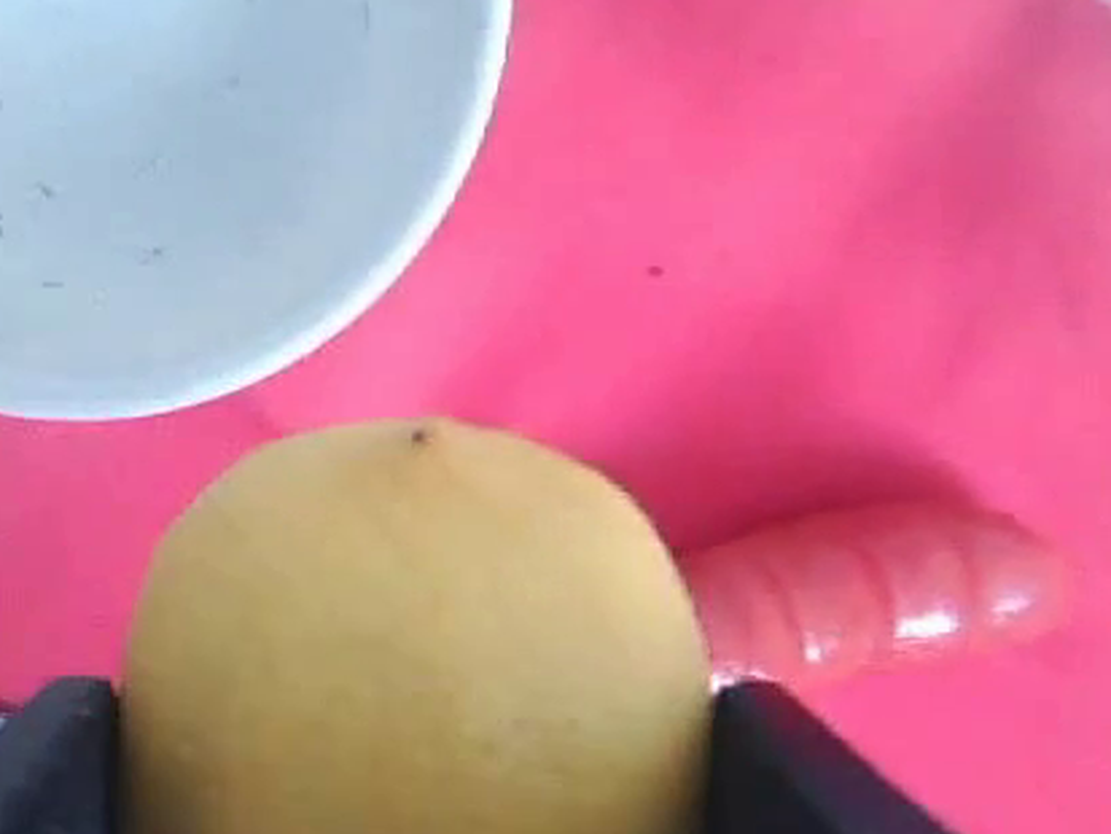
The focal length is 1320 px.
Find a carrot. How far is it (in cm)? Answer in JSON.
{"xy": [827, 595], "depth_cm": 22.1}
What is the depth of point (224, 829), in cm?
10.5
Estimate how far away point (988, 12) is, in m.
0.231
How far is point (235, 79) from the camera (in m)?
0.241
